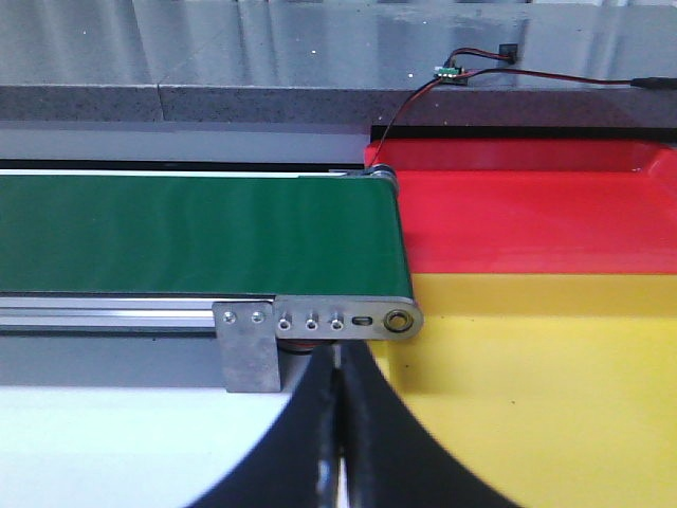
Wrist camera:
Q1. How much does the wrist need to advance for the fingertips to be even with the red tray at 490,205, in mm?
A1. Counting only the direction the gripper points, the red tray at 490,205 is ahead of the jaw tips by 397 mm.

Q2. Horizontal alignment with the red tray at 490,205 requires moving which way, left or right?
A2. Relative to my fingers, the red tray at 490,205 is on my right.

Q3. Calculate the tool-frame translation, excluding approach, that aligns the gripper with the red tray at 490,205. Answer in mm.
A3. To line the gripper up with the red tray at 490,205 in its own frame, it should move 147 mm to the right and 76 mm down.

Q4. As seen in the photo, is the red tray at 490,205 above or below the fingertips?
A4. In the photo, the red tray at 490,205 is above the fingertips.

